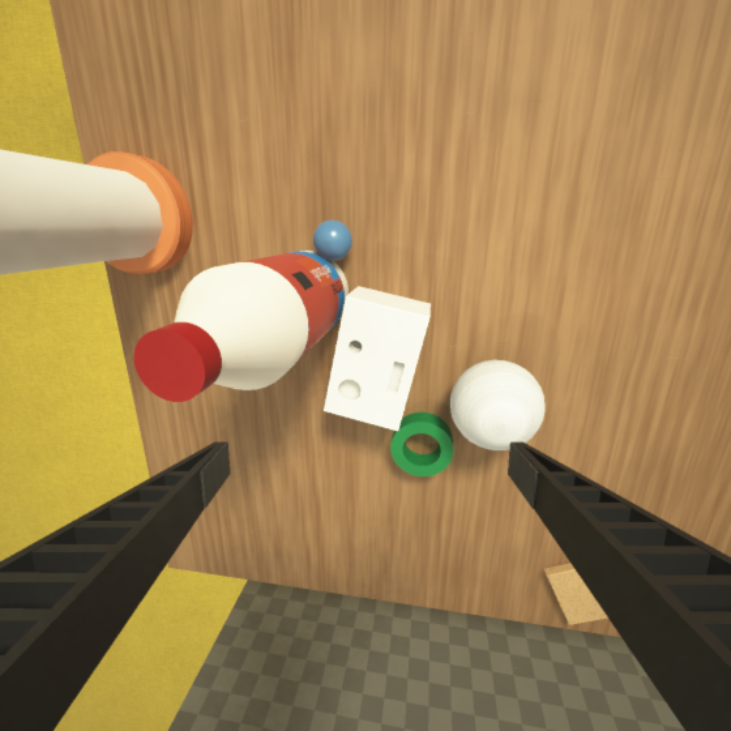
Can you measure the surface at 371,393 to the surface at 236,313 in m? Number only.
0.14
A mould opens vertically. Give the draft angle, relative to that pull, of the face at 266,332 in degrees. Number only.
29
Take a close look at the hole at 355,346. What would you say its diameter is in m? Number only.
0.01
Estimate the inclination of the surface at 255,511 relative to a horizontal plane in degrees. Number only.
0
